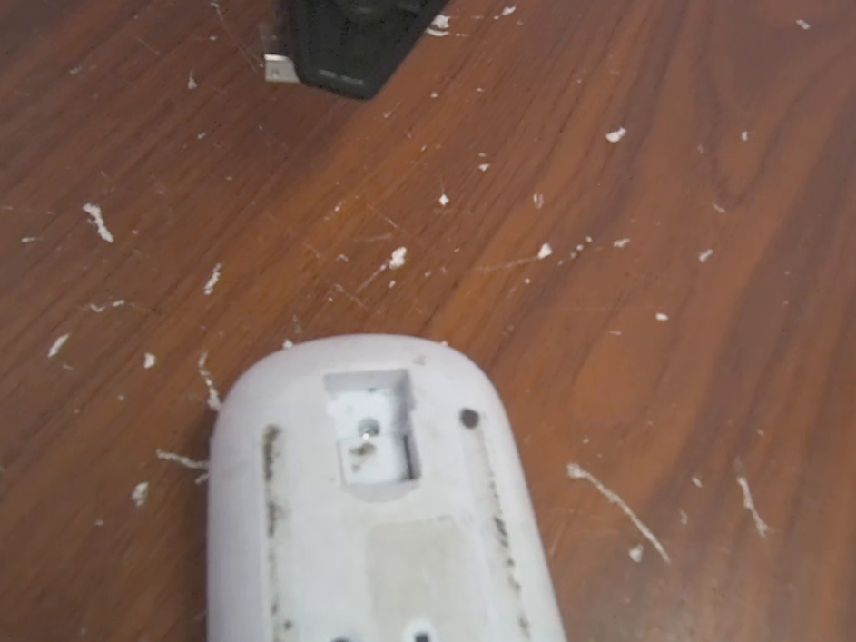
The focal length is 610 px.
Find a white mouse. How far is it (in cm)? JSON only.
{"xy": [389, 597], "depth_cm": 9.4}
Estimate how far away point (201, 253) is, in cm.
14.6
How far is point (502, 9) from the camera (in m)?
0.21
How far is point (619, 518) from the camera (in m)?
0.13
